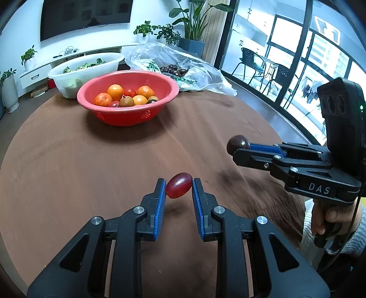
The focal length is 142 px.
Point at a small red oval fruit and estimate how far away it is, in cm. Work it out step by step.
Position in the image: (178, 185)
Edge pixels: (172, 177), (185, 193)
Size in pixels = sqrt((185 - 172)**2 + (193 - 177)**2) = 21 px
Real size ~ 1.8 cm
Distance from the camera = focal length * real size / size in pixels = 142 * 1.8 / 21 = 12.2 cm
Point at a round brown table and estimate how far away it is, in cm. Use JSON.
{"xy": [68, 172], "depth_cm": 15.4}
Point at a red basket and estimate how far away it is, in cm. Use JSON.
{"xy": [128, 114], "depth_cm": 19.4}
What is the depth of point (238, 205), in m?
0.167
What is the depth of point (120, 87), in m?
0.275
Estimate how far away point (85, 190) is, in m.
0.145
